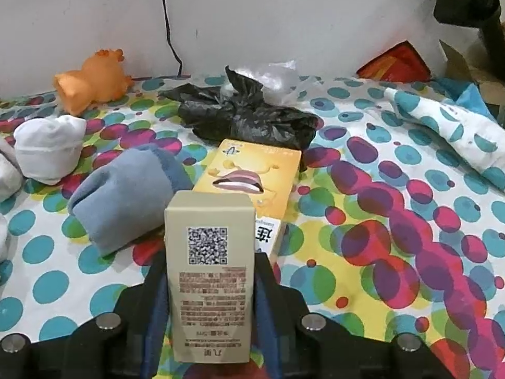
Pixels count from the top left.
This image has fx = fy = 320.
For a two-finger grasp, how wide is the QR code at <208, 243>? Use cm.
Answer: 1.3cm, roughly.
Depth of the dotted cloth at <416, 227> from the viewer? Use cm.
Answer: Roughly 16.8cm.
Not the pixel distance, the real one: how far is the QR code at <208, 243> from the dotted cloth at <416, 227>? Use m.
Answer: Approximately 0.146m.
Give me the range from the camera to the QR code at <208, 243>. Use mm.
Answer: Somewhere near 101mm.
